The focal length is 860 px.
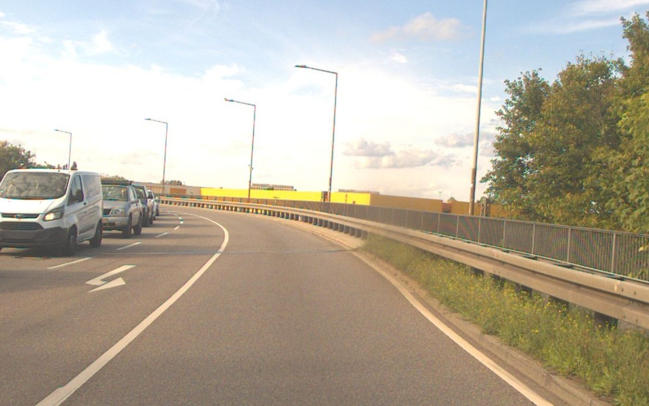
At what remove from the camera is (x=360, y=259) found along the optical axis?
21222 millimetres

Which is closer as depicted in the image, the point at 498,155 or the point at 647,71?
the point at 647,71

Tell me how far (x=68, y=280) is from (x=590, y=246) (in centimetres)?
968

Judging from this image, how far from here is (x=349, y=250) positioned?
24260mm

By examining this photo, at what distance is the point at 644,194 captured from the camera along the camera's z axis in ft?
45.0

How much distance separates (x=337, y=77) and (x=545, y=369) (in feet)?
150

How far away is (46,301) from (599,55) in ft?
59.6

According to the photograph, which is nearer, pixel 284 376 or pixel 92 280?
pixel 284 376

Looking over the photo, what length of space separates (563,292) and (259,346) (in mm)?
3052

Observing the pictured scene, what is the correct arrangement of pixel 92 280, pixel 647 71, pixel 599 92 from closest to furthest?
pixel 92 280 → pixel 647 71 → pixel 599 92

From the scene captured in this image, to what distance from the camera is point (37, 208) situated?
19.2 meters

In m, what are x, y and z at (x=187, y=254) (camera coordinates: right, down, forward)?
(-3.41, 1.21, 21.31)

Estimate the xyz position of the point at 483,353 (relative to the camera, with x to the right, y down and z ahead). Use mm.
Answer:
(1570, 1417, 8602)

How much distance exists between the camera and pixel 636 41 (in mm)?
25062

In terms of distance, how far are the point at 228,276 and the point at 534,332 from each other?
29.1ft

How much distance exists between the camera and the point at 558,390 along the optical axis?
22.7ft

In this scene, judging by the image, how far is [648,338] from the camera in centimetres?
753

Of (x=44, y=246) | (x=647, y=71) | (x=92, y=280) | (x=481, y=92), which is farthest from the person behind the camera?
(x=481, y=92)

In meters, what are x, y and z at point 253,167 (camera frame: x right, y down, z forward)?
(-5.98, -2.84, 72.46)

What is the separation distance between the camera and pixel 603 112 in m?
25.7

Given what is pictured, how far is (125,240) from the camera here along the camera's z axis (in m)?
25.8

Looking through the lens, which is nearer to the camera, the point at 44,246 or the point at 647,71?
the point at 44,246

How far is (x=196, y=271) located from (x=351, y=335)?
312 inches
